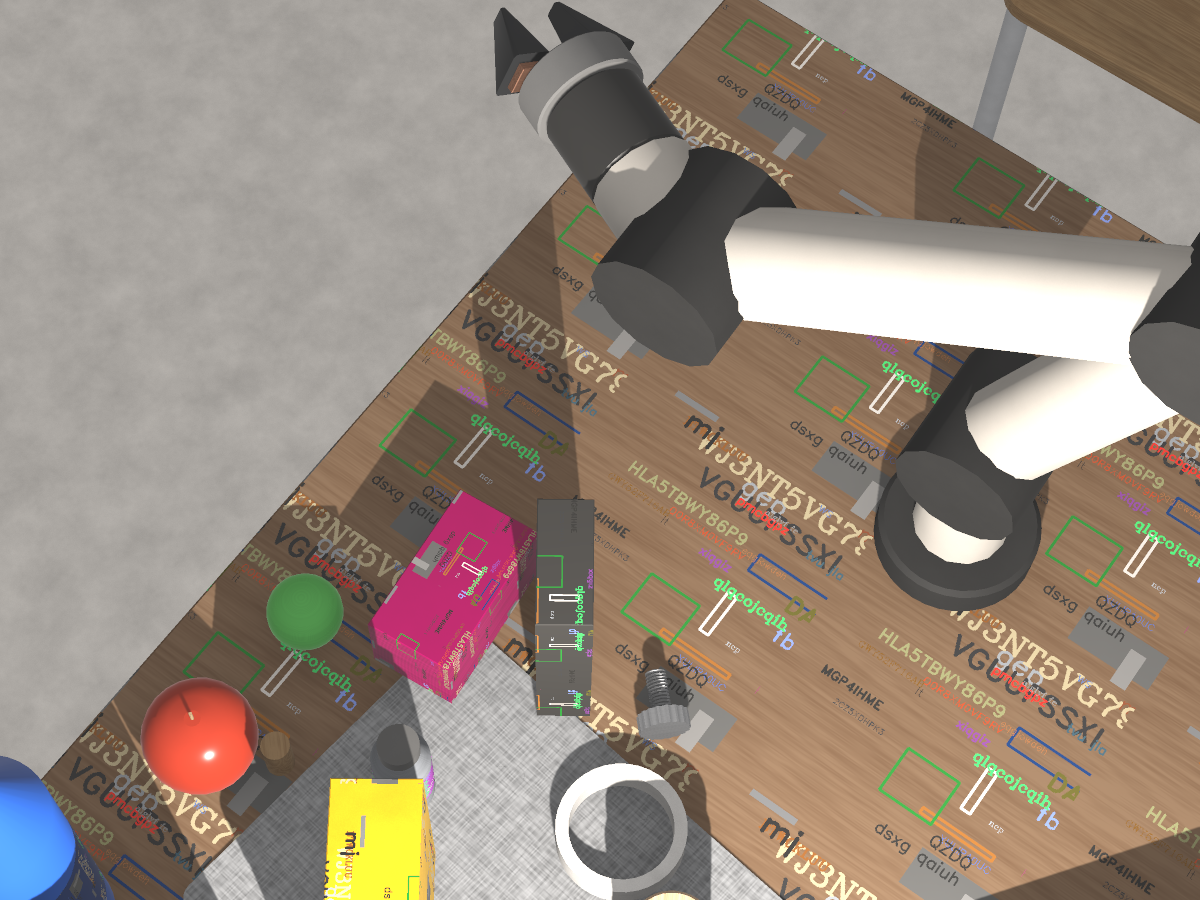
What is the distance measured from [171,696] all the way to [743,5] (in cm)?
78.6

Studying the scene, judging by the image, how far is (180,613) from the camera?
275.3cm

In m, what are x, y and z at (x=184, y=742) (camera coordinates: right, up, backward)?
(-0.291, -0.205, -1.636)

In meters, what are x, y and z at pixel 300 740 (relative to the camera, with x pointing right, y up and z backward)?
(-0.220, -0.213, -1.715)

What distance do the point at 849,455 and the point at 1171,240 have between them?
1.321m

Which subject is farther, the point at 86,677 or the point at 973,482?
the point at 86,677

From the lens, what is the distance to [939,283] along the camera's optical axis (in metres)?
1.378

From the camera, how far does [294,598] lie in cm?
170.3

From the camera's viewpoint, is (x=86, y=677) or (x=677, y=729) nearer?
(x=677, y=729)

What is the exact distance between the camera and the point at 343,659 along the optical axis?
1.743 meters

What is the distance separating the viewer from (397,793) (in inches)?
59.64

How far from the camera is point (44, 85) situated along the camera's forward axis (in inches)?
120.92

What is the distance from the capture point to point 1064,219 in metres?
1.920

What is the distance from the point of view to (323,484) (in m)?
1.805

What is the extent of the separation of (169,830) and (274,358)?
4.204 feet

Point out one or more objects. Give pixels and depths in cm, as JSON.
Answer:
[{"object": "bolt", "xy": [661, 710], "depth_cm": 169.1}]

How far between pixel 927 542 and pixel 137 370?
4.655ft

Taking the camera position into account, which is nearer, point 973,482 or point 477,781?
point 973,482
